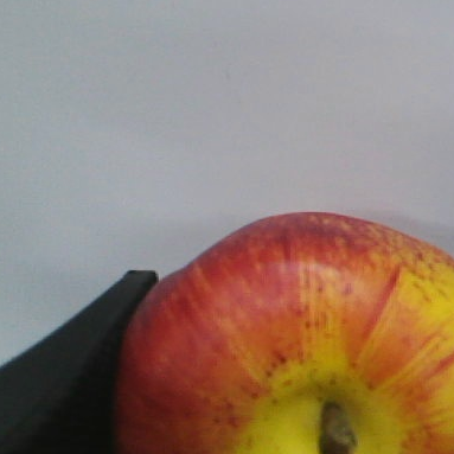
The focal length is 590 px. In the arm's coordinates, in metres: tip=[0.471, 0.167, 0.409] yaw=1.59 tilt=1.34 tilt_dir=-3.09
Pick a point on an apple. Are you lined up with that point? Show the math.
Apple: at (311, 355)
Where the gripper would land if it went straight down: (316, 314)
Gap right in the image ≈ 0.001 m
Gap up in the image ≈ -0.025 m
Image right, in the arm's axes = (cos(yaw), sin(yaw)) = (cos(1.59), sin(1.59)) = (-0.019, 1.000)
Image up, in the arm's axes = (-sin(yaw), cos(yaw)) = (-1.000, -0.019)
Move = gap right × image right + gap up × image up = 0.001 × (-0.019, 1.000) + (-0.025) × (-1.000, -0.019) = (0.025, 0.001) m
New position = tip + move = (0.471, 0.167) + (0.025, 0.001) = (0.496, 0.168) m
Distance to move = √(0.025² + 0.001²) = 0.025 m
Lined up (within 0.02 m)? 0.025 ≥ 0.02, so no
